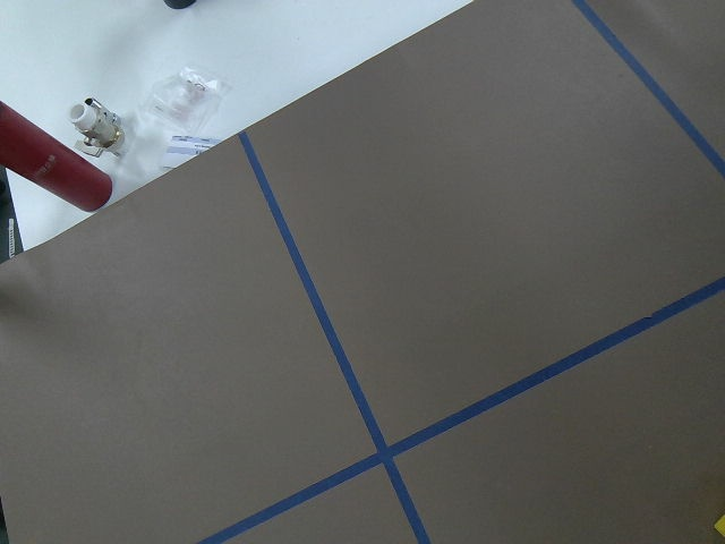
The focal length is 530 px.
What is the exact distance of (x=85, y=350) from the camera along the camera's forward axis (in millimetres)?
588

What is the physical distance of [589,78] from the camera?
1.790ft

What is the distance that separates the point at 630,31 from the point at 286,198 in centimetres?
40.7

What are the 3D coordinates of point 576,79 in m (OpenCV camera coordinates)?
(0.223, -0.203, 0.549)

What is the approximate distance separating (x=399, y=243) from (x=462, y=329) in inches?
4.33

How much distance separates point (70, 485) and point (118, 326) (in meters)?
0.170

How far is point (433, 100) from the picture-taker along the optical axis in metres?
0.581

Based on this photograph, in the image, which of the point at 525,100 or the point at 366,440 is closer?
the point at 366,440

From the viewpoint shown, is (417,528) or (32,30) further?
(32,30)

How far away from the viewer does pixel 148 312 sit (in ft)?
1.916

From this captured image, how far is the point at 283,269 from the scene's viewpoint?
56.2 centimetres

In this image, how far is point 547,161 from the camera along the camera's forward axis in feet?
1.740

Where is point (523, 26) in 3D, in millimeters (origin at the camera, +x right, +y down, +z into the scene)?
(179, -274, 581)

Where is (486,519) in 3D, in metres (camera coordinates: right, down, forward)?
(0.107, 0.211, 0.452)

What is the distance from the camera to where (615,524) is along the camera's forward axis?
0.429 meters

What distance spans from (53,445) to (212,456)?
0.616 ft

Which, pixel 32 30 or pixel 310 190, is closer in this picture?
pixel 310 190

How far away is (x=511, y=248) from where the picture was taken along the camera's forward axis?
514 mm

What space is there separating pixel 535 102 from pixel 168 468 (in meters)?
0.532

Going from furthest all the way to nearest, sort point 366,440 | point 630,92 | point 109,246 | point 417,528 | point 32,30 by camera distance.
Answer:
point 32,30 > point 109,246 > point 630,92 > point 366,440 > point 417,528

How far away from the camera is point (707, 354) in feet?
1.474

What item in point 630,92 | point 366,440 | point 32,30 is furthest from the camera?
point 32,30

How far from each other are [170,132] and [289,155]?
0.884 ft
